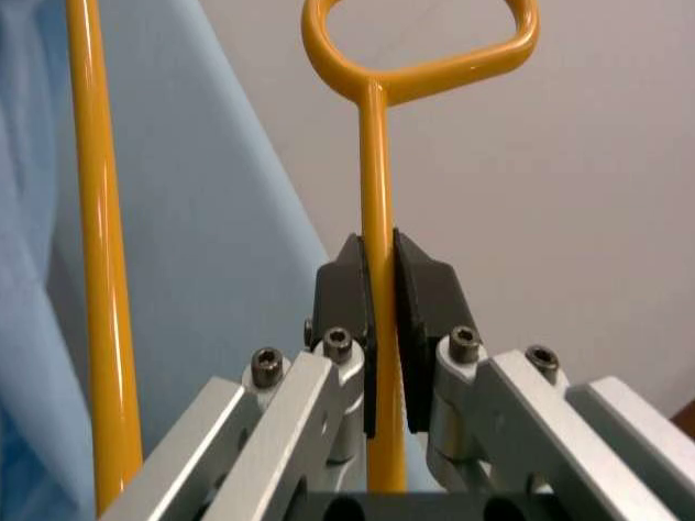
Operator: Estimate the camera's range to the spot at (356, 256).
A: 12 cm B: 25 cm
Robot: A: 12 cm
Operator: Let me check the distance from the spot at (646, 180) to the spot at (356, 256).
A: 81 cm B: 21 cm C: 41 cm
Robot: A: 81 cm
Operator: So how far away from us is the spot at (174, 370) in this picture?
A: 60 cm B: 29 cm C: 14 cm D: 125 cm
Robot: A: 60 cm
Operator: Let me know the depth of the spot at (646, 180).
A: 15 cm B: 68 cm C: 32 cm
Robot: B: 68 cm
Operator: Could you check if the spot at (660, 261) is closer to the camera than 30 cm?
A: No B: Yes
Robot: A: No
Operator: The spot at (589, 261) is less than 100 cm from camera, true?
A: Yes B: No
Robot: A: Yes
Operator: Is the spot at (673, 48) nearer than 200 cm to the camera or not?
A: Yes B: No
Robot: A: Yes
